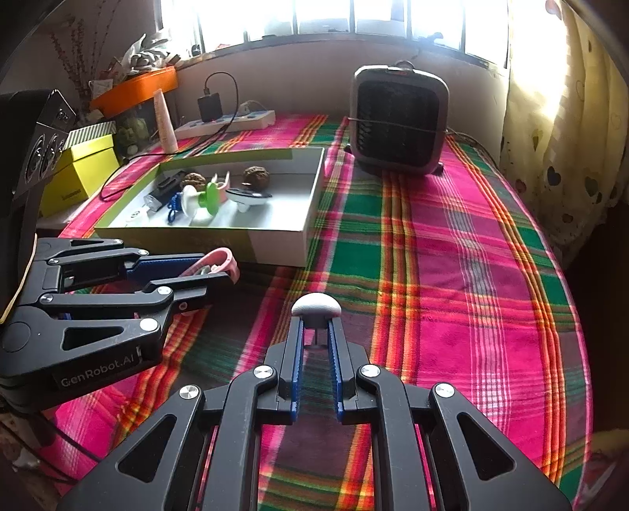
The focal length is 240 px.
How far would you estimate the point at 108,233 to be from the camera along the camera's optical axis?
0.605 feet

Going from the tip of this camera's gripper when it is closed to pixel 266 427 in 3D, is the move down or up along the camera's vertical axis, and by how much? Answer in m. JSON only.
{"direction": "down", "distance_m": 0.051}

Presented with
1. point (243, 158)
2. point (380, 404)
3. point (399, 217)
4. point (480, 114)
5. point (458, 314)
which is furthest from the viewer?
point (480, 114)

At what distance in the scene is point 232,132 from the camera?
436mm

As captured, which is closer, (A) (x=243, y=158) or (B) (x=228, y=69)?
(A) (x=243, y=158)

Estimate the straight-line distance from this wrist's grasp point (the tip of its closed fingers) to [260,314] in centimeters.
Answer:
4.4

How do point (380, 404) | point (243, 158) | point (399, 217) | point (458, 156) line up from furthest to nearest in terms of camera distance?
point (458, 156)
point (243, 158)
point (399, 217)
point (380, 404)

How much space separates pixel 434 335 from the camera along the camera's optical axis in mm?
136

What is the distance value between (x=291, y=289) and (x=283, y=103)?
1.859 feet

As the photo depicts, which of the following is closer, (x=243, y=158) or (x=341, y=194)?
(x=341, y=194)

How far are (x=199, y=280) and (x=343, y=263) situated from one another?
0.103 metres

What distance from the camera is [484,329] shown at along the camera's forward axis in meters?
0.133

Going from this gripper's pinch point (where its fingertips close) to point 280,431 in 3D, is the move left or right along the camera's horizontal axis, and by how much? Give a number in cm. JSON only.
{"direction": "left", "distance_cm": 1.8}

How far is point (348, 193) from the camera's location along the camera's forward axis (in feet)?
0.801

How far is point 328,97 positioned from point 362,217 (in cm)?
46.4

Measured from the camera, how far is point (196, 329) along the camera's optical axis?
5.82 inches

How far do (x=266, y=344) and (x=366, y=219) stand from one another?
0.139 m

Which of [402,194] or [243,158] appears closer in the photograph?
[402,194]

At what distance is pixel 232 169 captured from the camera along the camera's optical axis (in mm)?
276

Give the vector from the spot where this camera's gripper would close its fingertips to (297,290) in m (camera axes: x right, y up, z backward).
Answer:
(-0.012, 0.018, -0.036)

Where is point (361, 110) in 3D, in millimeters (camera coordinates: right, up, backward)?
(56, 175, -234)

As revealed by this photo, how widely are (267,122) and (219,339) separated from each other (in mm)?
454

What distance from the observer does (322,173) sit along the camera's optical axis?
0.233m

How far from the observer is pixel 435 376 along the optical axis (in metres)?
0.118

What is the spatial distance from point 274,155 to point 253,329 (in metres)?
0.200

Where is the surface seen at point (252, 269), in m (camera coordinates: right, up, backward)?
(-0.046, -0.005, -0.181)

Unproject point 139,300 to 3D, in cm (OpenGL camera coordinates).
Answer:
(-7.4, -1.6, -8.4)
